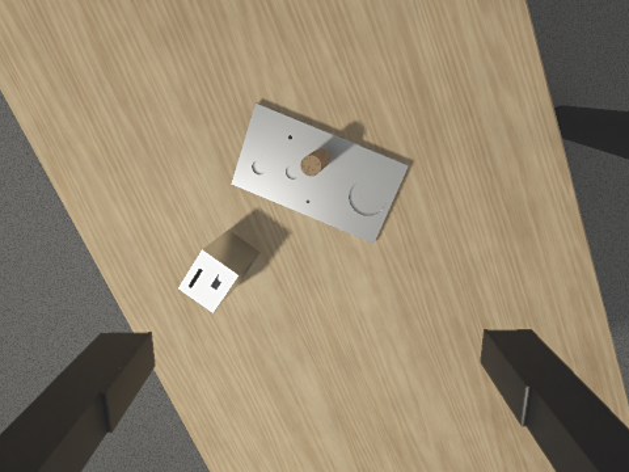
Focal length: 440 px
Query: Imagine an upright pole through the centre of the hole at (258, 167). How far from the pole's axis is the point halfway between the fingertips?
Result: 15.3 centimetres.
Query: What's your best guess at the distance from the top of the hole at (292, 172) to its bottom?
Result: 0.3 centimetres.
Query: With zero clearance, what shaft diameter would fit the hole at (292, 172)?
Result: 1.7 centimetres.
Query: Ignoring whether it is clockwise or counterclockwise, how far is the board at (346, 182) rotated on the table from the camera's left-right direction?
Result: 20 degrees.
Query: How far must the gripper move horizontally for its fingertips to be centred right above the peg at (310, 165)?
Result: 7.8 centimetres.
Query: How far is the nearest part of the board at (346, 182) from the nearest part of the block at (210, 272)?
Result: 6.1 centimetres.
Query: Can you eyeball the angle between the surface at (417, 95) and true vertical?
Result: 90 degrees.
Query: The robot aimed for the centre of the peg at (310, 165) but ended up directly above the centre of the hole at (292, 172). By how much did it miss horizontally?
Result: 3.8 centimetres.
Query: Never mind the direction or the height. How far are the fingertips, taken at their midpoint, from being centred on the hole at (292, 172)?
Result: 11.4 centimetres.
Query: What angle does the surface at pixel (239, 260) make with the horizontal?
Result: 90 degrees.
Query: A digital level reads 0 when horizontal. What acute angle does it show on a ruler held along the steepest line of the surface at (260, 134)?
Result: 0 degrees.
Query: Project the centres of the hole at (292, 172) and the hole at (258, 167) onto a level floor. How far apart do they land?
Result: 4.1 centimetres.
